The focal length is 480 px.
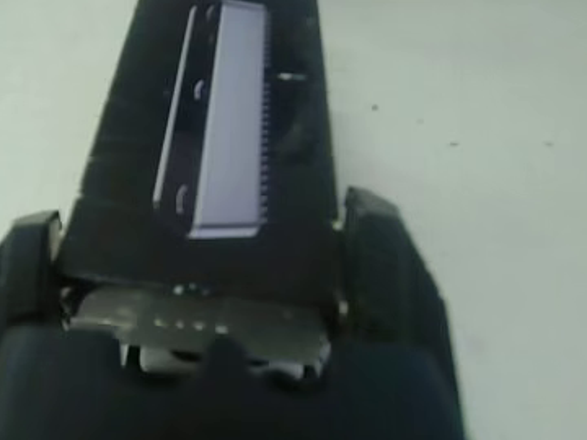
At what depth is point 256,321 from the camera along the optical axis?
0.278ft

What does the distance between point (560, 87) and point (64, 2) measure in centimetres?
20.8

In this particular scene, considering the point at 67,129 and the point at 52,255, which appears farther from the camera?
the point at 67,129

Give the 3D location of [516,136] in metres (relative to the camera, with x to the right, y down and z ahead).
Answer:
(0.082, -0.031, 0.206)

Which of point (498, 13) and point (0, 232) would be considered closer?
point (0, 232)

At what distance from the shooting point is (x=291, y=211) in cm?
9.8

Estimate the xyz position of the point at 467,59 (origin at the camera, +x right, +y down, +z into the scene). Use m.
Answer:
(0.070, -0.066, 0.224)

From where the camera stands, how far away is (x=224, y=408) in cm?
4.9

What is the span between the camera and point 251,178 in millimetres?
102

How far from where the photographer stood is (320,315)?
3.39 inches

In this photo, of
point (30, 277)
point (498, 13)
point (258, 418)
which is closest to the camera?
point (258, 418)

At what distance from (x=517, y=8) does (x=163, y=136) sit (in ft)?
0.651

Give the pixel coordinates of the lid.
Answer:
[212,132]

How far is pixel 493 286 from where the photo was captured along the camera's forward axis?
17.4 centimetres

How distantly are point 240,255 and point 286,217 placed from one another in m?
0.013

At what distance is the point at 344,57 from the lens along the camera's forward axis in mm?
217

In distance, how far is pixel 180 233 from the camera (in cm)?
9.0

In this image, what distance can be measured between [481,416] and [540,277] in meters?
0.052
